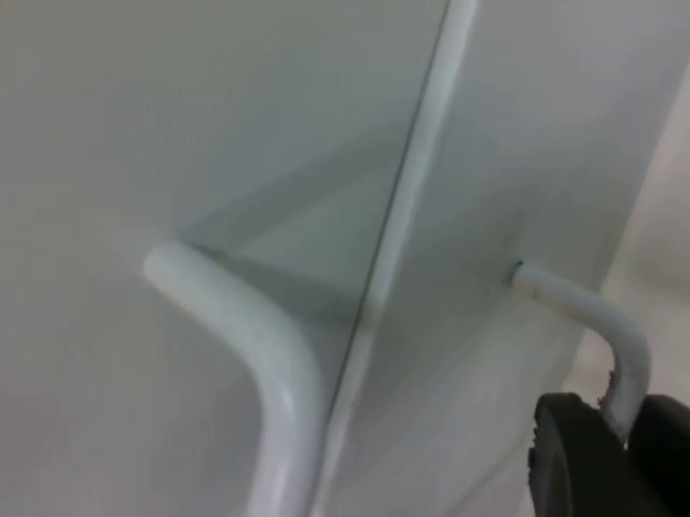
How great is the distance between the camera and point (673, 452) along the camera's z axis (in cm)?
10.6

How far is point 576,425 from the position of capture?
10.6cm

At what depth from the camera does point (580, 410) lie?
114 millimetres

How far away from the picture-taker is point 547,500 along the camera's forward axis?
0.11 m

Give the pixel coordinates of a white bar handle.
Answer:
(604, 329)

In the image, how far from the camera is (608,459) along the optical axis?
0.10 meters
